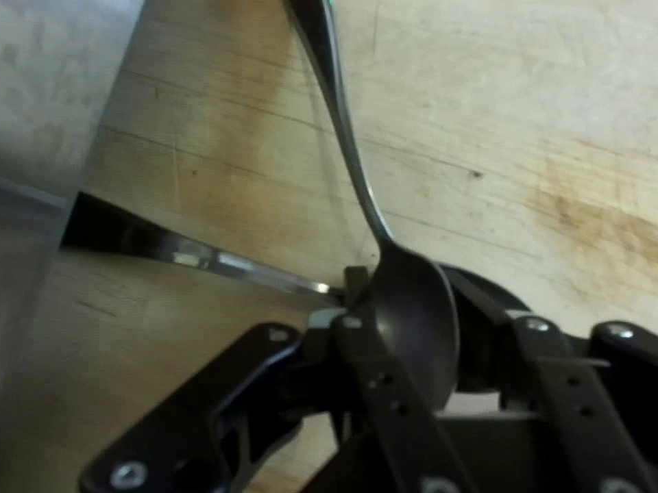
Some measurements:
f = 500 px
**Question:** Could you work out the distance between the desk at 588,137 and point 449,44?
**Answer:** 6.1 cm.

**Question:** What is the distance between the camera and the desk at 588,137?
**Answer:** 18.5 cm.

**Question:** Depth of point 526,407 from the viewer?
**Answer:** 9.8 cm.

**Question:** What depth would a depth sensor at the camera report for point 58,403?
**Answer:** 18.8 cm.

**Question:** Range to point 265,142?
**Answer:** 19.2 cm.

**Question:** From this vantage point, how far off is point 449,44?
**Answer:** 19.0 cm.

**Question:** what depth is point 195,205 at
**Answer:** 19.2 cm.

